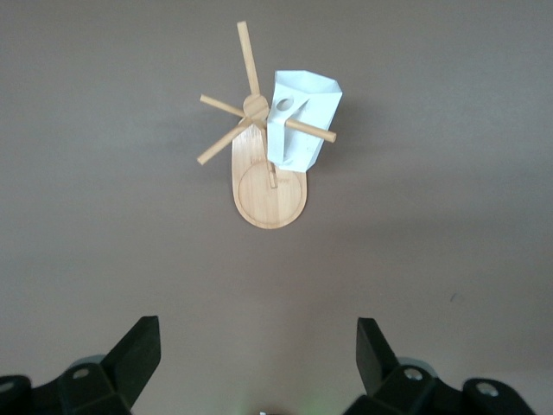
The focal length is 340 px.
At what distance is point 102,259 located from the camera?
66.3 cm

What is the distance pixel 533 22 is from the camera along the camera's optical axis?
22.99 inches

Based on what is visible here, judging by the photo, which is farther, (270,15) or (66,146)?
(66,146)

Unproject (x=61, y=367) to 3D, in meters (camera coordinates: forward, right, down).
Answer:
(0.704, -0.461, 0.330)

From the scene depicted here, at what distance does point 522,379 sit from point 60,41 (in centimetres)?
112.1

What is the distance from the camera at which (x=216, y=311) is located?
680 mm

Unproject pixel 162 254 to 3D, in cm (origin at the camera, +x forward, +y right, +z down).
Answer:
(66.0, -23.0, 8.6)

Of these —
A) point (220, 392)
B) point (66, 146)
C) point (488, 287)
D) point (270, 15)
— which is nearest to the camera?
point (270, 15)

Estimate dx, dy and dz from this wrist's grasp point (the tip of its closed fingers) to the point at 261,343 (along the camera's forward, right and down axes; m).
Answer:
(0.528, -0.027, 0.212)

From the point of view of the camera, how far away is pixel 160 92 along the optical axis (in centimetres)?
60.7

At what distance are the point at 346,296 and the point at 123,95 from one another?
57.0 cm

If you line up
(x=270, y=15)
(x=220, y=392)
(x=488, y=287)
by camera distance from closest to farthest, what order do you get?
(x=270, y=15), (x=488, y=287), (x=220, y=392)

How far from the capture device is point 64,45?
59.4cm

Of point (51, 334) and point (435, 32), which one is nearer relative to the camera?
point (435, 32)

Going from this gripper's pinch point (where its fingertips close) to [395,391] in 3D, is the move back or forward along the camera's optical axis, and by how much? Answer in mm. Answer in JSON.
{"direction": "back", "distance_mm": 67}

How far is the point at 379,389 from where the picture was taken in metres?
0.10

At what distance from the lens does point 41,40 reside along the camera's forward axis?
0.59m

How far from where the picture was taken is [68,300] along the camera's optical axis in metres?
0.68

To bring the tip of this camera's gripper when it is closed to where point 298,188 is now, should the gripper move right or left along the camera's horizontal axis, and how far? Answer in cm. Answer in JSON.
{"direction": "right", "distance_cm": 4.6}

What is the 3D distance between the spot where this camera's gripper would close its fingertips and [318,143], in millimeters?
294

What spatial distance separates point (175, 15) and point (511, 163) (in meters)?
0.67

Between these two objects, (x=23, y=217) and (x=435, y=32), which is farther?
(x=23, y=217)

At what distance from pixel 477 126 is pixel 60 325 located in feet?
2.99

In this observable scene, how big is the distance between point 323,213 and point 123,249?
1.307ft

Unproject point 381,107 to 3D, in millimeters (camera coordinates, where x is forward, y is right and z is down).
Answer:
(609, 187, -189)

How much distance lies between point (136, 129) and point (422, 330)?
690mm

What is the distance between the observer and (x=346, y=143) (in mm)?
621
